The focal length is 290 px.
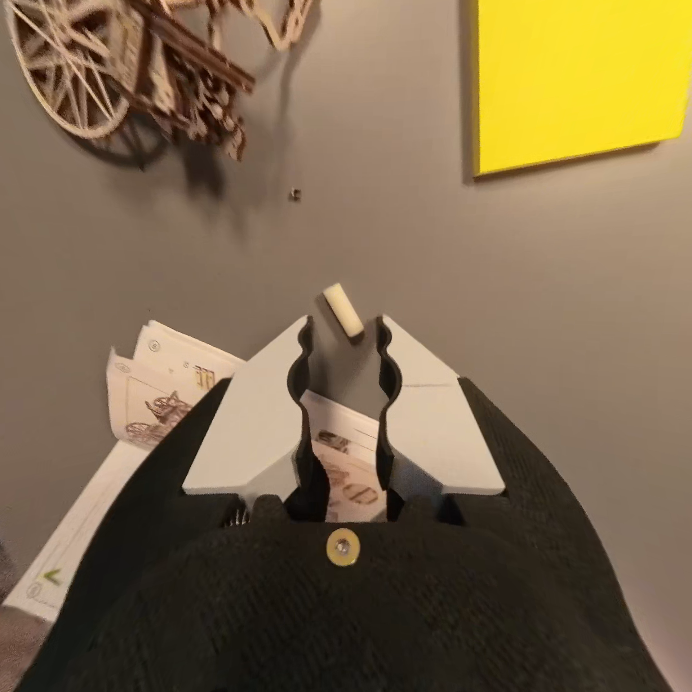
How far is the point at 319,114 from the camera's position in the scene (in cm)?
12.8

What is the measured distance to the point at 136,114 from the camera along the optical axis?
13.2cm

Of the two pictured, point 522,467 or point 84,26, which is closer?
point 522,467

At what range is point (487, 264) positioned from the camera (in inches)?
5.62

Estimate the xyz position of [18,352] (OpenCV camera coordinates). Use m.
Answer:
(-0.197, 0.004, 0.175)

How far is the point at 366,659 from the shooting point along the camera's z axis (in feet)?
0.128

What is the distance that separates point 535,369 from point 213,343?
0.589 feet

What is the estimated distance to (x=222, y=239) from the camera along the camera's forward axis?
147mm

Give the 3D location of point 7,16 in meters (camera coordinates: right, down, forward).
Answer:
(-0.139, -0.135, 0.119)

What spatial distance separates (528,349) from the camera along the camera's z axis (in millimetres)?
155

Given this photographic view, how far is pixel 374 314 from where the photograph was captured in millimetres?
155

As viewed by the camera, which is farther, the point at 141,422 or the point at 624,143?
the point at 141,422

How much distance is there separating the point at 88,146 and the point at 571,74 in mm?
210

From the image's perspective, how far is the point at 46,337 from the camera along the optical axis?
17.1 cm

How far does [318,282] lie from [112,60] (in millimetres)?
103

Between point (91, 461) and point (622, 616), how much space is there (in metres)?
0.269

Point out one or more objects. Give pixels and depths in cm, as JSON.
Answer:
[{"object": "small white peg", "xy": [342, 315], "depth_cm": 15.0}]
